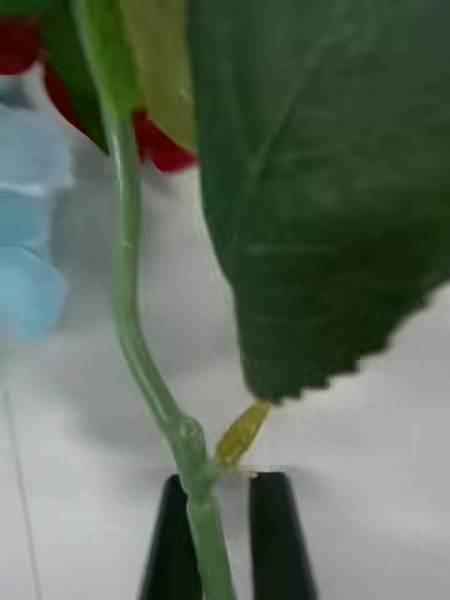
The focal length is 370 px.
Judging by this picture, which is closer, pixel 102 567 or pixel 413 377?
pixel 413 377

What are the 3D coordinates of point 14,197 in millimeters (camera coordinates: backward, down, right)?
(-75, -21, -42)

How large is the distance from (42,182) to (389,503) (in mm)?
119

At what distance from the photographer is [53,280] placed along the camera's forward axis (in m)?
0.095

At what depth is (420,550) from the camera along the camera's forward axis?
100 millimetres

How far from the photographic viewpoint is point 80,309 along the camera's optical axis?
11.2 cm

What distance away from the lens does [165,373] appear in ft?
0.356

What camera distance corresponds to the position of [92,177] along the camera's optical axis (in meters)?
0.108

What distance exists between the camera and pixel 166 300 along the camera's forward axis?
0.107 m

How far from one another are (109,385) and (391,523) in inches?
3.53

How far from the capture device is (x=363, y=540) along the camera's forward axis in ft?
0.337

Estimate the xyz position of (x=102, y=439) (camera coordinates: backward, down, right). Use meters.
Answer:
(-0.114, 0.043, -0.037)

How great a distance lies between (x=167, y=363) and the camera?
4.26 inches

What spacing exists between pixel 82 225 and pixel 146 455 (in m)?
0.072

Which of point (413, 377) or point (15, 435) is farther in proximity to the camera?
point (15, 435)

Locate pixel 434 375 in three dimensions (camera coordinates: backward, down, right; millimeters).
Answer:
(-96, 20, 56)

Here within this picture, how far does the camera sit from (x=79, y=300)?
11.2 cm

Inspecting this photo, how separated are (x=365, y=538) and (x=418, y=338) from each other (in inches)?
2.30

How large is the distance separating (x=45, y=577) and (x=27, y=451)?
0.044 m

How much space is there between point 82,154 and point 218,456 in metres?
0.094
